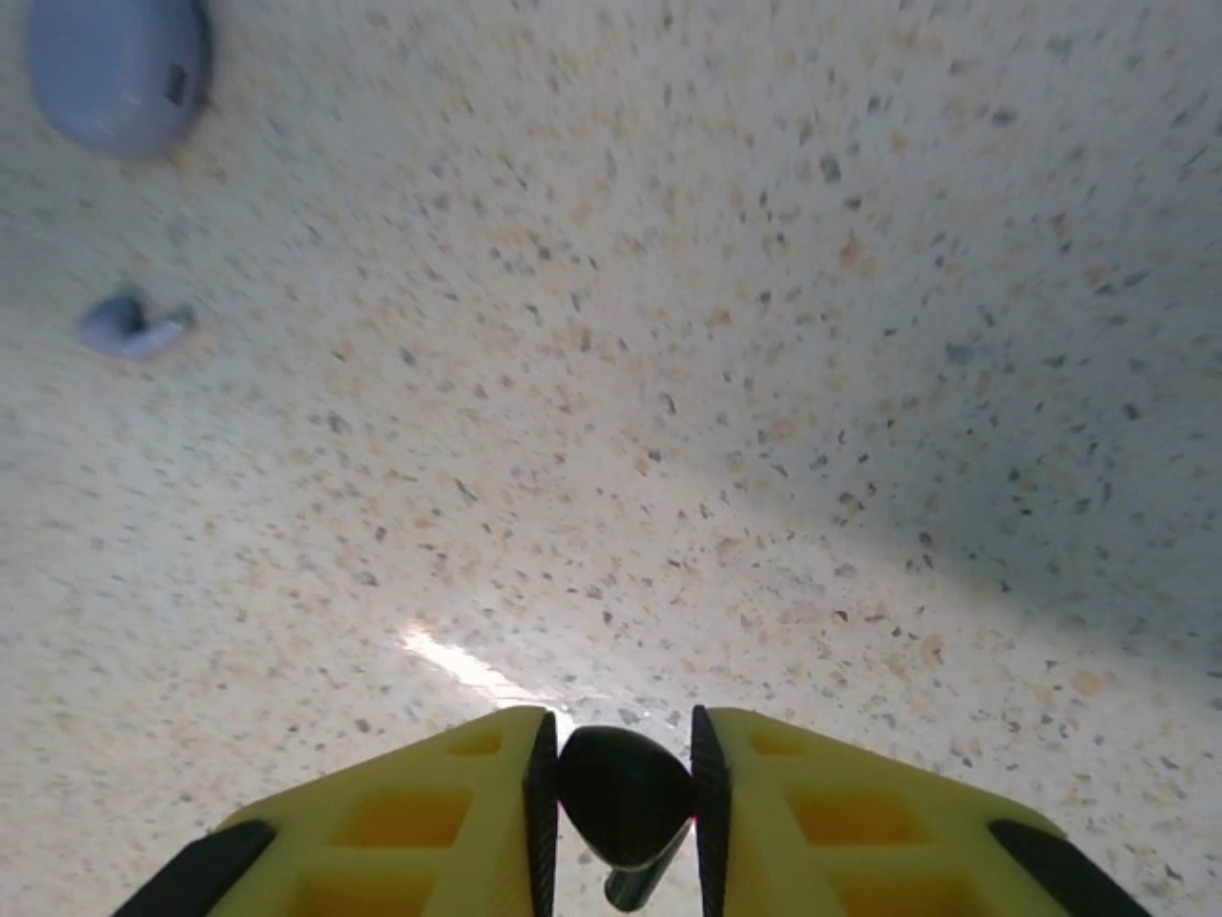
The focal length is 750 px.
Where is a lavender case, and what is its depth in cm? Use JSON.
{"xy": [111, 65], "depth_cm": 17.7}
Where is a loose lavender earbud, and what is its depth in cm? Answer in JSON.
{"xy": [130, 325], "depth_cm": 20.0}
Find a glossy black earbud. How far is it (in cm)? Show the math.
Position in the image: (621, 789)
Edge pixels: (579, 831), (690, 779)
Span in pixels = √((690 - 579)² + (831 - 779)²) = 123 px
Physical span ≈ 1.4 cm
Distance = focal length × physical span / span in pixels = 750 × 1.4 / 123 = 8.5 cm
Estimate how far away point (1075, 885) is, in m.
0.053
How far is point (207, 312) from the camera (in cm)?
19.5
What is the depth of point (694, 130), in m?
0.143
